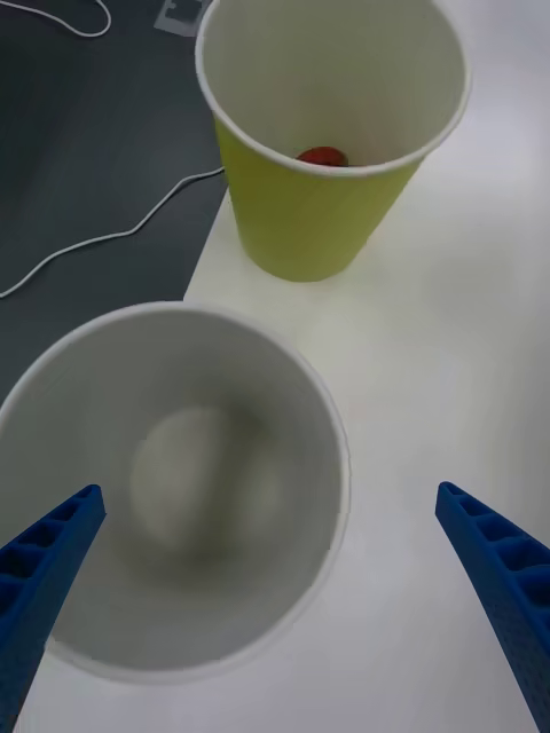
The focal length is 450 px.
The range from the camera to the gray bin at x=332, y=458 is 27.6 centimetres.
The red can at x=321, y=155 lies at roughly 50.7 centimetres from the camera.
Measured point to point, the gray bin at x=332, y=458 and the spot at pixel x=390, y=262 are 35.6 centimetres apart.
